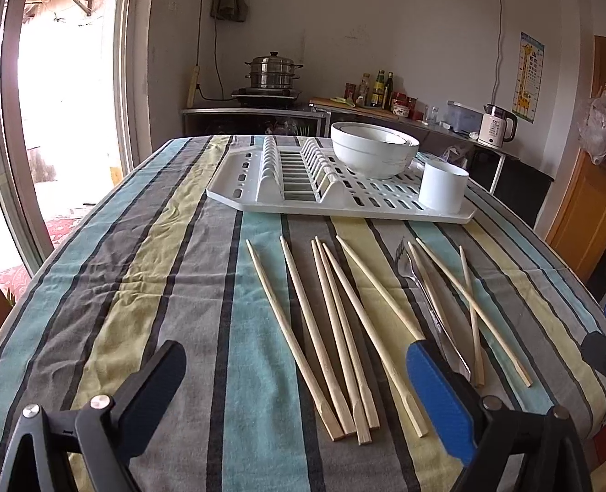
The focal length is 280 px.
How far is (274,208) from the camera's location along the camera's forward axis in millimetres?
309

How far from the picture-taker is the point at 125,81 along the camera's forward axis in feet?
2.81

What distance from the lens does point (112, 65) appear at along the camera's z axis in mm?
804

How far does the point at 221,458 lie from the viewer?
0.358 feet

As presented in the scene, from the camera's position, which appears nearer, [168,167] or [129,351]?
[129,351]

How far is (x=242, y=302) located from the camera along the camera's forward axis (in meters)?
0.21

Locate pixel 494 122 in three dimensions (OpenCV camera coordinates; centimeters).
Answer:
(100.9, -66.9, 113.3)

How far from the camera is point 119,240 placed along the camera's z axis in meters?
0.26

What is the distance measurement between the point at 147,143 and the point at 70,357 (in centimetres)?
119.7

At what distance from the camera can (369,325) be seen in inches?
7.70

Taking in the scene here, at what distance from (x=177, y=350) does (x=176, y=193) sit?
1.022 feet

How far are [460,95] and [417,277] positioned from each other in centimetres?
181.0

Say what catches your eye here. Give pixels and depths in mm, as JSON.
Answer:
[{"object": "fork", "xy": [434, 310], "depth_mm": 218}, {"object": "striped tablecloth", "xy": [161, 278], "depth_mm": 219}, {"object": "cup", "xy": [442, 189], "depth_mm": 350}, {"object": "white rack", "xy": [335, 196], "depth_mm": 337}, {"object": "bowl", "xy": [372, 150], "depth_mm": 400}]

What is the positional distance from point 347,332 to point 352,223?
0.544 ft

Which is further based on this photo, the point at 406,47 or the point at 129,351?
the point at 406,47

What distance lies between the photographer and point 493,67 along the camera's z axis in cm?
127.6

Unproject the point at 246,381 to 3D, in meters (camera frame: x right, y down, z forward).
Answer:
(-0.034, 0.081, 0.153)

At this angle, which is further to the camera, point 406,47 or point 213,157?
point 406,47
